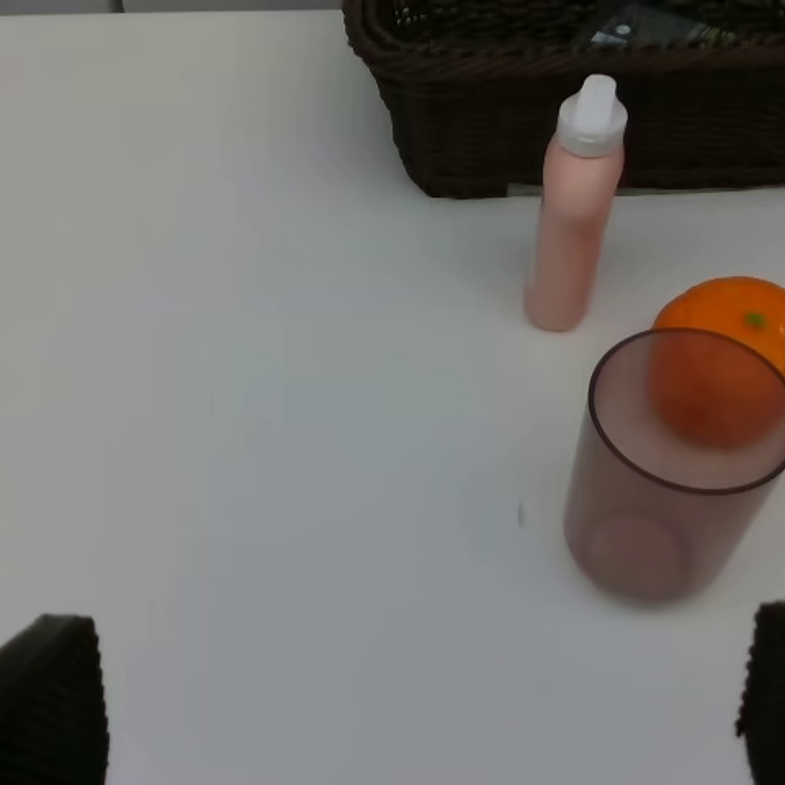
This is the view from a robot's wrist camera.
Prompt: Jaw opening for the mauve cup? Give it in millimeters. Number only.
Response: 65

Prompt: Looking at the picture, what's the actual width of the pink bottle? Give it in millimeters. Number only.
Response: 28

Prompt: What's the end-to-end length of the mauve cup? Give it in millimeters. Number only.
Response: 105

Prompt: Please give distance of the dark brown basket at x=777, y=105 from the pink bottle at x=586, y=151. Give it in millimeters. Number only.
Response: 134

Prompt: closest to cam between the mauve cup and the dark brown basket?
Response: mauve cup

